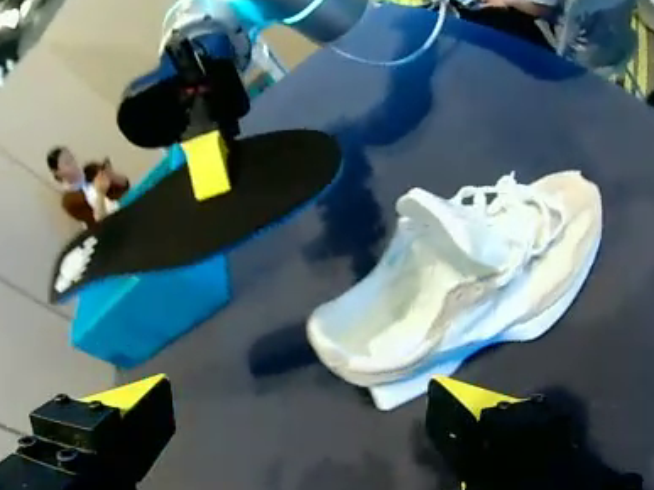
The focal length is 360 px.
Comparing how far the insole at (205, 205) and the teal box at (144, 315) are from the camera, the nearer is the insole.
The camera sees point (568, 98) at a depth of 0.362 m.
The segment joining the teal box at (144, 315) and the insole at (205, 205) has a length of 0.393 m.
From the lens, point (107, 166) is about 1.943 m away.
